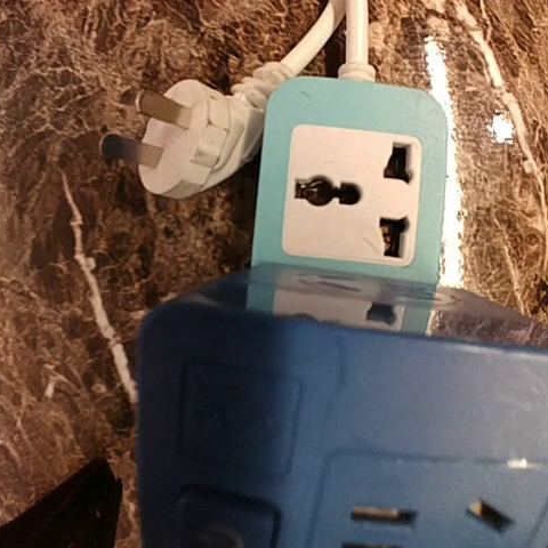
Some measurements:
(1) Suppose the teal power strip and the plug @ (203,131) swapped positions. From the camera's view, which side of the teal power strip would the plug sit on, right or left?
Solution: right
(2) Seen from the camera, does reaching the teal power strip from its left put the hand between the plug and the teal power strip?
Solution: yes
